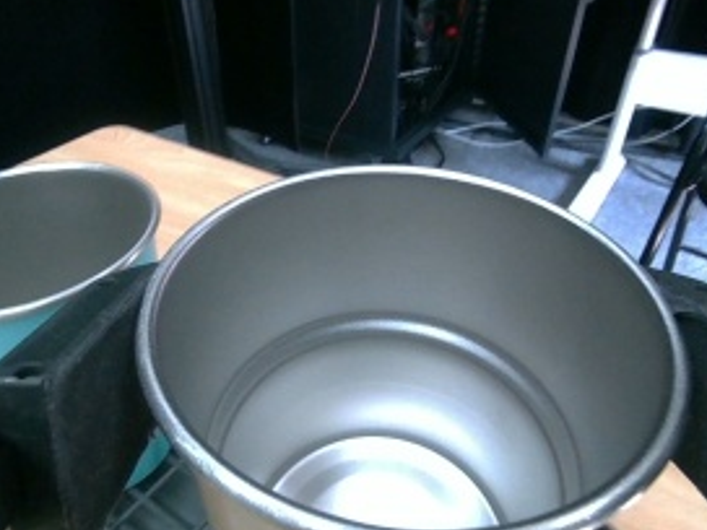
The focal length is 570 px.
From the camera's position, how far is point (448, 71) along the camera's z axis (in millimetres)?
1930

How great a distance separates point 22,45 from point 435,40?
4.052 feet

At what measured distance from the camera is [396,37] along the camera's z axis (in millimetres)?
1449

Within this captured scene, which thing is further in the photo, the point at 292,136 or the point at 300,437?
the point at 292,136

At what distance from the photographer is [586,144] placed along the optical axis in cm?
191.6

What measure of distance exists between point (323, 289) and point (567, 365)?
48 millimetres

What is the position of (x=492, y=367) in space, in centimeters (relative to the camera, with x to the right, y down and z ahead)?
(2.8, 2.1, 11.7)

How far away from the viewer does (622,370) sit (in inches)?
3.44

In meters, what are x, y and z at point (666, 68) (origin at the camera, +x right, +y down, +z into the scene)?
(0.819, -0.514, 1.498)

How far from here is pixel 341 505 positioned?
0.386 ft

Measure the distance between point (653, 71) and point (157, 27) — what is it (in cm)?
130.5

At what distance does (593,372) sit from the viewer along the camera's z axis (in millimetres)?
94

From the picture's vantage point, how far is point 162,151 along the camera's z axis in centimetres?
56.9

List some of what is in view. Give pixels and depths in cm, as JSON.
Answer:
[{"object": "steel cup", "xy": [411, 375], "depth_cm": 12.6}]

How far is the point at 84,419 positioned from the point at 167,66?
160.2cm

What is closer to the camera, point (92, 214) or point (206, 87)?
point (92, 214)

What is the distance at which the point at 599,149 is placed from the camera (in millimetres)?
1888
